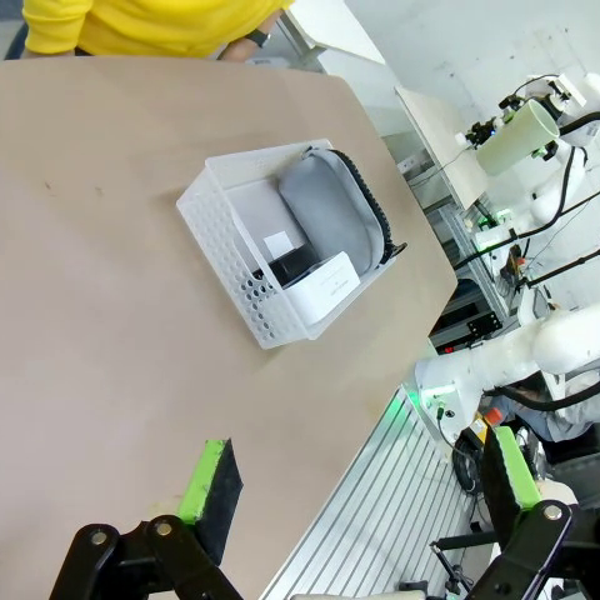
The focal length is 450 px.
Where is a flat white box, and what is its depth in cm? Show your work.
Position in the image: (328, 283)
Endpoints: (313, 272), (337, 305)
Span in the image = √((337 - 313)² + (305 - 272)²) = 41 px
Physical span ≈ 4.7 cm
Depth = focal length × physical span / span in the image = 450 × 4.7 / 41 = 51.6 cm
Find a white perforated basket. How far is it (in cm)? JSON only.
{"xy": [231, 239], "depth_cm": 45.1}
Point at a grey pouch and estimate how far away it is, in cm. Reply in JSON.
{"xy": [328, 216], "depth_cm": 61.7}
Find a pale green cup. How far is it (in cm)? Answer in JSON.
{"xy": [515, 136], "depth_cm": 75.9}
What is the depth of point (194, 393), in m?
0.408
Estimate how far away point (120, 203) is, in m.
0.415
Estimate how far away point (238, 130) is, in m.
0.609
